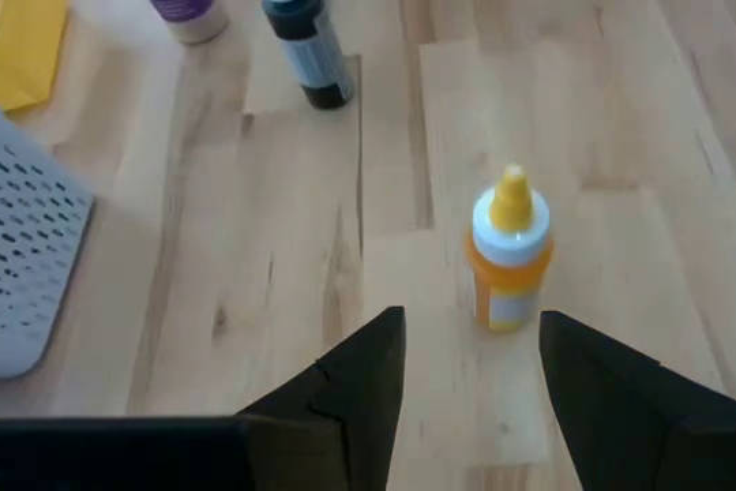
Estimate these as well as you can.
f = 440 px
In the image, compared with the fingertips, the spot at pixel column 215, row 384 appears lower.
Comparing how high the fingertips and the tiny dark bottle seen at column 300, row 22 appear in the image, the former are lower.
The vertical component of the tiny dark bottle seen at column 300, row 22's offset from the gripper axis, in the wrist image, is 0.092 metres up.
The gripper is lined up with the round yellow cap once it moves 0.015 metres right and 0.023 metres up.
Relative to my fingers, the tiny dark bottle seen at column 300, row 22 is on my left.
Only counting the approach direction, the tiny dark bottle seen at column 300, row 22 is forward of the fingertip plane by 0.181 metres.
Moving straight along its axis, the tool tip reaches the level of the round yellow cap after 0.040 metres.
